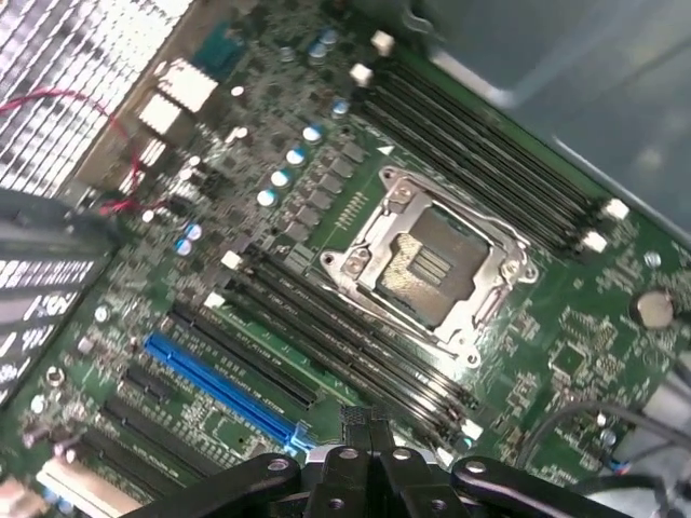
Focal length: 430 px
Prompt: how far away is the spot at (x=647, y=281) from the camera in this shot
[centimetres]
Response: about 23.5 cm

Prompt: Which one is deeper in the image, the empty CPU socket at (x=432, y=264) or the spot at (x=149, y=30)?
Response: the empty CPU socket at (x=432, y=264)

